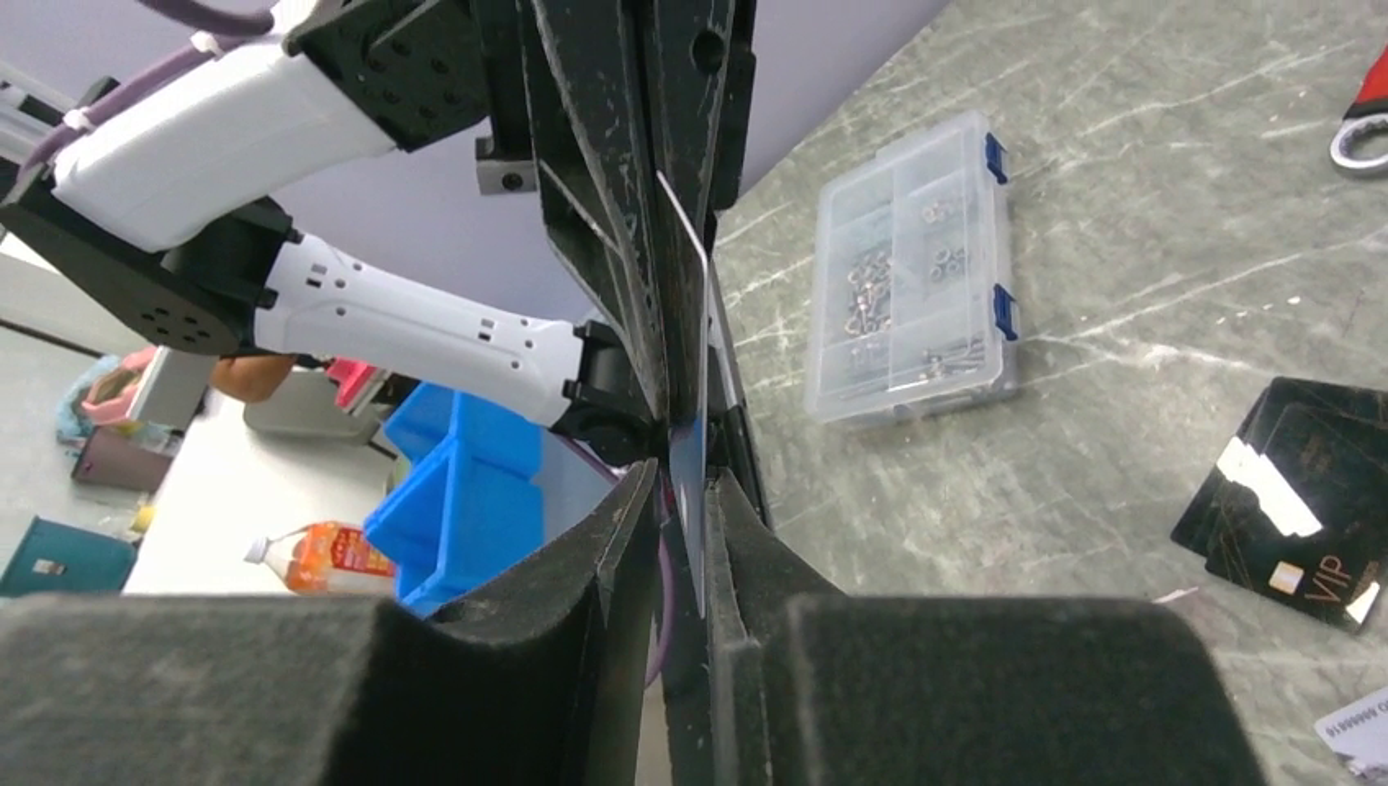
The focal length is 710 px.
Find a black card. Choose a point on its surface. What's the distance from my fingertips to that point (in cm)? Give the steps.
Where the fingertips would meet: pixel (679, 479), depth ≈ 14.9 cm
Black card: pixel (1298, 544), depth ≈ 29.4 cm
Ahead = object depth - fingertip depth = 29.4 - 14.9 = 14.5 cm
Right of the fingertips ≈ 25.4 cm
Down from the fingertips ≈ 4.6 cm
Total distance = √(ahead² + right² + down²) = √(14.5² + 25.4² + 4.6²) = 29.6 cm
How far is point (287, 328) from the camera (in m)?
0.42
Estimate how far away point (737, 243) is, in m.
0.70
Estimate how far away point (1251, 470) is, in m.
0.32
